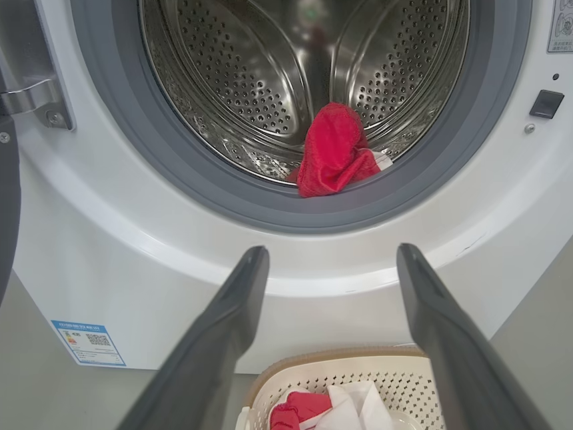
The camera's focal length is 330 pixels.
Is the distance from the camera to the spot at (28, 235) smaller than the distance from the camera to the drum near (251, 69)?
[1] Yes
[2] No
1
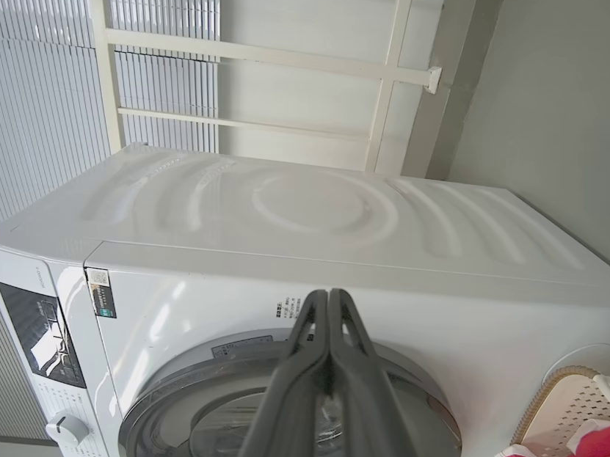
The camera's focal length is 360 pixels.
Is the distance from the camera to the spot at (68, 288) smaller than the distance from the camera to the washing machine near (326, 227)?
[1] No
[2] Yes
2
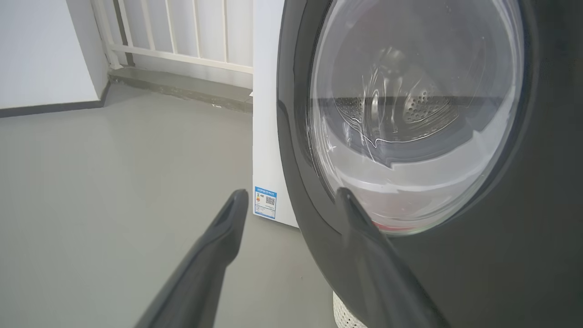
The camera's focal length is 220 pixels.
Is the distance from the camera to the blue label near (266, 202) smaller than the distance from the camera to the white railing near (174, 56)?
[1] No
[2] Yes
2
